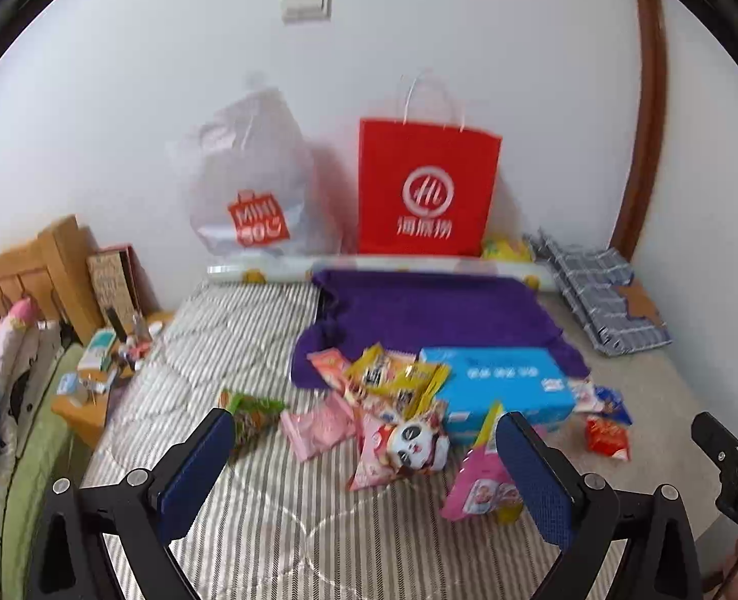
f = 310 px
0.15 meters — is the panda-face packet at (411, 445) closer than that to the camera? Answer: no
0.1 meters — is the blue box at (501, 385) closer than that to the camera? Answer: no
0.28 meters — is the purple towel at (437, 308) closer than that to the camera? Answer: no
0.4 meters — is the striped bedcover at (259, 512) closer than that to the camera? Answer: yes
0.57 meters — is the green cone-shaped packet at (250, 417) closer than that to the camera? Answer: yes
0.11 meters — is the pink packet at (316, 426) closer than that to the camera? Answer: no
